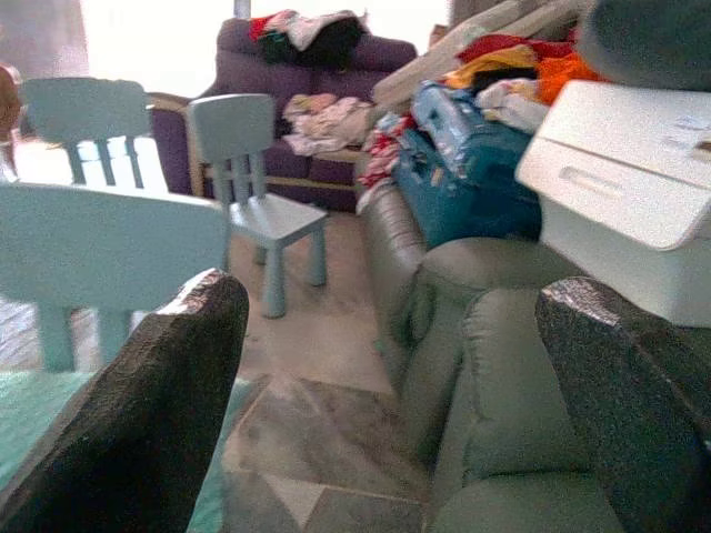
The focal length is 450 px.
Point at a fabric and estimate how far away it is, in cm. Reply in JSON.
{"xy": [519, 56], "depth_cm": 101.9}
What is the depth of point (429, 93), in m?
1.097
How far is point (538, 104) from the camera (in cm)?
84.5
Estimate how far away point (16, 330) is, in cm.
113.5
